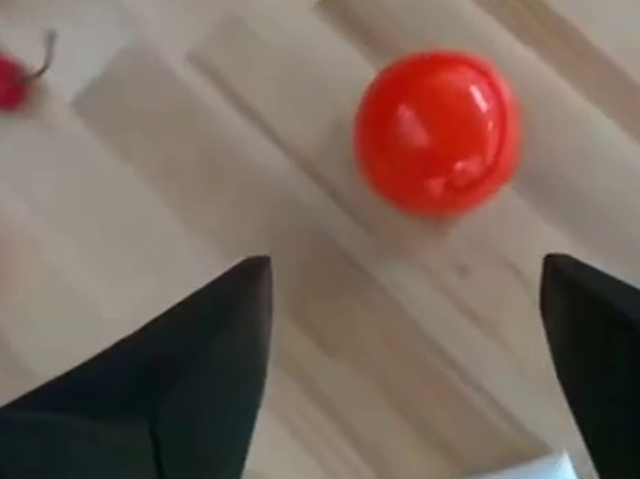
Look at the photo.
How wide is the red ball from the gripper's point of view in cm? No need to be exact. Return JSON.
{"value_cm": 5}

